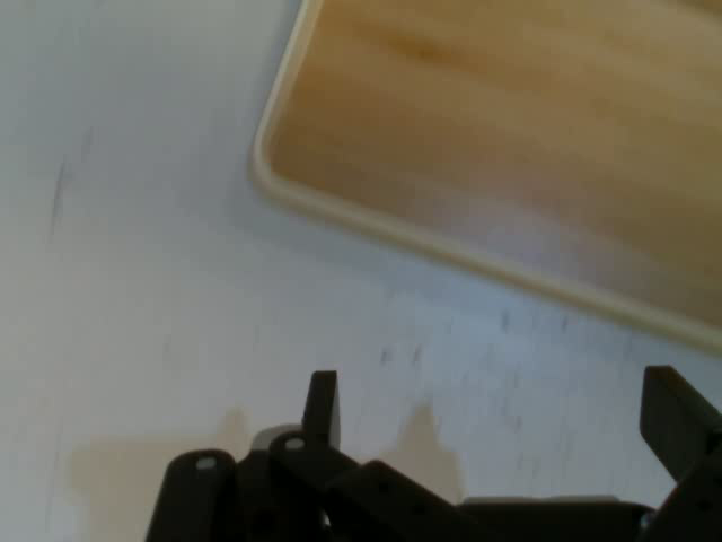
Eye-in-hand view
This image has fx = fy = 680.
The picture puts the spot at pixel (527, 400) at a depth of 34.3 cm.
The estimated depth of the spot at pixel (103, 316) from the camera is 34.2 cm.
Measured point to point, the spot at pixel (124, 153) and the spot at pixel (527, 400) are 24.1 cm apart.
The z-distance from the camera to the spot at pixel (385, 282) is 34.9 cm.
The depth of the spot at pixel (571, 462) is 34.0 cm.
